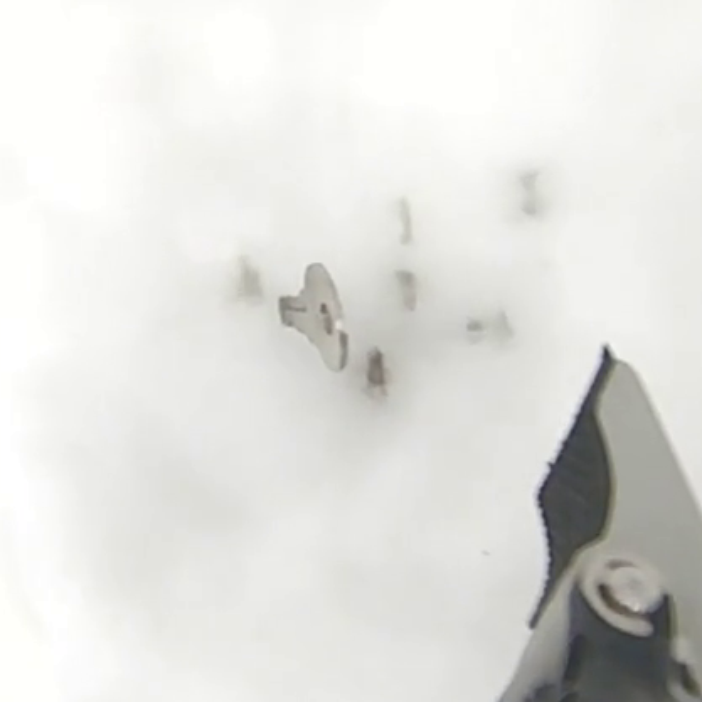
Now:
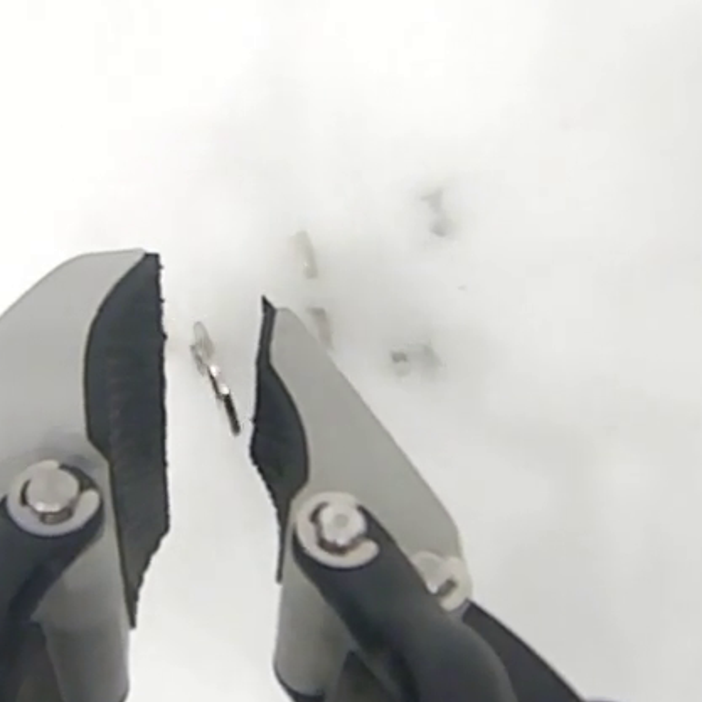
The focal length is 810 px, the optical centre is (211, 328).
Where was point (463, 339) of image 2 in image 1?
[536, 314]
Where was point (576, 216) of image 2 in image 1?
[653, 209]
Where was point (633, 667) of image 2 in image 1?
hidden
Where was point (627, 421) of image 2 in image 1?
[674, 406]
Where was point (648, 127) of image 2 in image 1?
out of view
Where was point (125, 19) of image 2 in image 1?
out of view
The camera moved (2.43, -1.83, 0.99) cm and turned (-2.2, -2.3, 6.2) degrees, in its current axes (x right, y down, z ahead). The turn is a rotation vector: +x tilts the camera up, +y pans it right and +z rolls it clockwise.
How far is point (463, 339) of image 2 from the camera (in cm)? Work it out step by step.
Match in image 1: (536, 314)
Lens distortion: small
Without the rotation = (536, 314) rotated by (2.2, 2.3, -6.2) degrees = (570, 245)
Parallax in x = 570 − 463 = 107 px
Pixels from centre = 570 − 211 = 359 px
Depth = (focal length × move right − pixels from centre × move ahead) ÷ parallax = (810 × 2.43 − 359 × 0.99) ÷ 107 = (1968.3 − 355.41) ÷ 107 = 1612.89 ÷ 107 = 15.1 cm
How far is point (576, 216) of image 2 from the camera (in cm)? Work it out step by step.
Match in image 1: (653, 209)
Lens distortion: too large to triangulate
Estimated depth ≈ 13.6 cm
